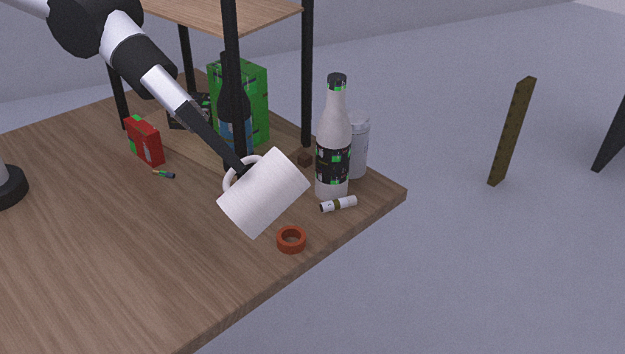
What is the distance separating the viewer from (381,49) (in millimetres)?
3599

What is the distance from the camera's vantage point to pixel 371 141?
8.572 feet

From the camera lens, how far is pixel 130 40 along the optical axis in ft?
1.985

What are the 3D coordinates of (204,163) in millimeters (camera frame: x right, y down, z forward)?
(-211, -27, 953)

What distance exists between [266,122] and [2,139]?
21.74 inches

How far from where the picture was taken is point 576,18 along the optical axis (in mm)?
4204

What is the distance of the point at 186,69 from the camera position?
1130 millimetres

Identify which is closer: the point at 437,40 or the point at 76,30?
the point at 76,30

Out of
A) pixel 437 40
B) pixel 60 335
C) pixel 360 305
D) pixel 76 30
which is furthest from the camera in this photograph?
pixel 437 40

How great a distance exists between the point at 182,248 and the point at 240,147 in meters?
0.191

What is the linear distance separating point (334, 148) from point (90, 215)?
1.420ft

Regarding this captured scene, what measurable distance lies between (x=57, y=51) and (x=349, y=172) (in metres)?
2.590

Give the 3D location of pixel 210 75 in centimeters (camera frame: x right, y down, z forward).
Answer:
(-19.7, -19.5, 94.1)

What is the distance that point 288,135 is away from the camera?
1039 millimetres

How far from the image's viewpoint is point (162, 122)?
1.069 metres

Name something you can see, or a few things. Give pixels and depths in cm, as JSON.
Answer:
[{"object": "battery", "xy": [338, 203], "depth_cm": 84.9}]

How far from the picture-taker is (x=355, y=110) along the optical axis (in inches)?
34.95

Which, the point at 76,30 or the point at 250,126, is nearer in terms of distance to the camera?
the point at 76,30
